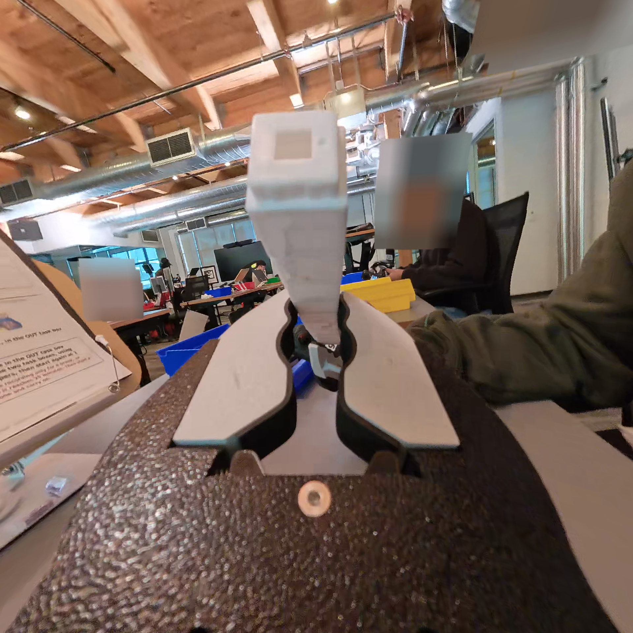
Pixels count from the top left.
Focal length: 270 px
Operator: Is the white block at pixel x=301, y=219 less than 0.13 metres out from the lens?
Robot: yep
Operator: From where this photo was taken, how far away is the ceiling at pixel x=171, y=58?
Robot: 2.92 metres
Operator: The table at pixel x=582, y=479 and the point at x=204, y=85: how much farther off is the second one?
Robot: 3.25 metres
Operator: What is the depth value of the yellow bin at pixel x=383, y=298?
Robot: 0.85 metres
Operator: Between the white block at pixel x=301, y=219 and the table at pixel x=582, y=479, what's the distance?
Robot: 0.32 metres
